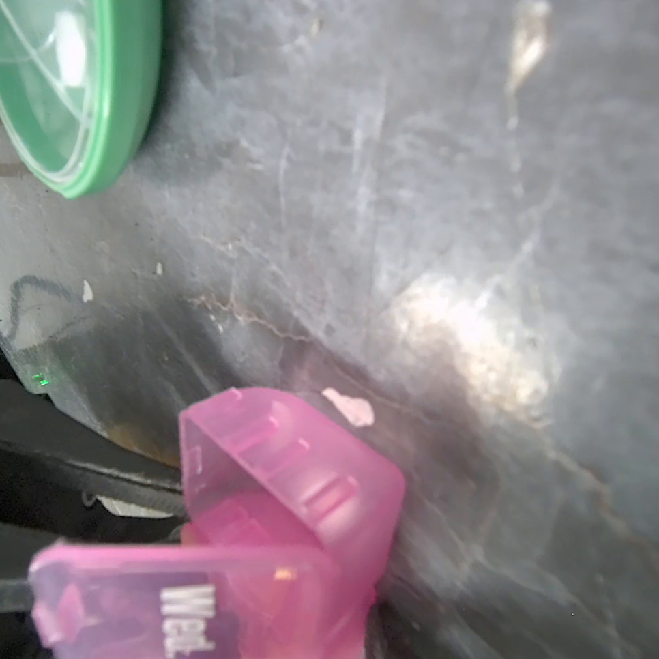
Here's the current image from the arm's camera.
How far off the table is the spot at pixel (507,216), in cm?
0.0
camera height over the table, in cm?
5.7
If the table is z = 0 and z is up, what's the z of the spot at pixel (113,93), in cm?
1.5
